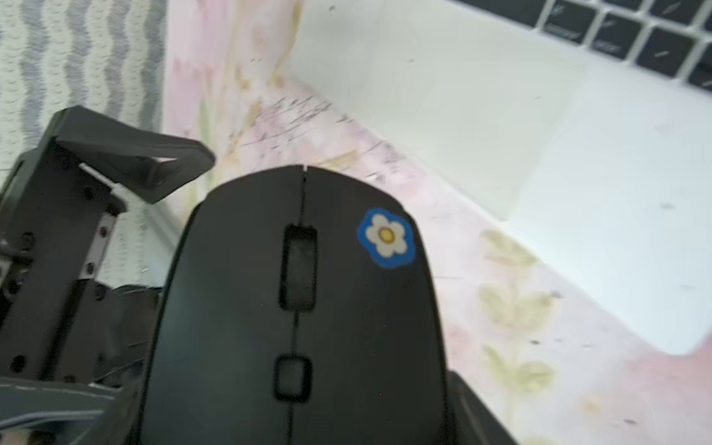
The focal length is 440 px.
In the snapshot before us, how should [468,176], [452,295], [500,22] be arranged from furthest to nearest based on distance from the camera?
1. [452,295]
2. [468,176]
3. [500,22]

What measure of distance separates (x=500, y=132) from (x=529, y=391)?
0.432 ft

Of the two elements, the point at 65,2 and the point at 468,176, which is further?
the point at 65,2

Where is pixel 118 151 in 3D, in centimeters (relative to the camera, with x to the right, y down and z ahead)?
(-11.3, -3.1, 19.0)

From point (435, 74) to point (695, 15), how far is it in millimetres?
119

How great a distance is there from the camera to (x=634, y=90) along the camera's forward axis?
0.661ft

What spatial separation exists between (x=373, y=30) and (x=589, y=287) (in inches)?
7.49

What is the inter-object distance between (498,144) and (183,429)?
0.214 meters

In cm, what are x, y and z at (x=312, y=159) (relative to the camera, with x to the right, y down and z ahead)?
(-4.0, -5.3, 37.6)

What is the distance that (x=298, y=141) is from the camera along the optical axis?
38.8cm

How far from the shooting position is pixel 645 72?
19.8cm

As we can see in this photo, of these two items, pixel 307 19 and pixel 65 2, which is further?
pixel 65 2

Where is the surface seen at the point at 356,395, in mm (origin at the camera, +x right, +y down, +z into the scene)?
(-1, 28, 83)

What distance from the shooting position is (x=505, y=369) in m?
0.278

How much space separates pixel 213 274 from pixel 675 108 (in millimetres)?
196

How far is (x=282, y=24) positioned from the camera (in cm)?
38.1

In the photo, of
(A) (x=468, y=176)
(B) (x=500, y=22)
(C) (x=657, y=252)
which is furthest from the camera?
(A) (x=468, y=176)

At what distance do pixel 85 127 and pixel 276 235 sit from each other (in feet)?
0.525

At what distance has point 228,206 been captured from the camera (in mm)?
93

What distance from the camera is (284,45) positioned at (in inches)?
15.07

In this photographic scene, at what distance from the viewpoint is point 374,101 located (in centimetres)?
30.6

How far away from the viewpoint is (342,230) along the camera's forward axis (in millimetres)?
91

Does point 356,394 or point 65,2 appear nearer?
point 356,394
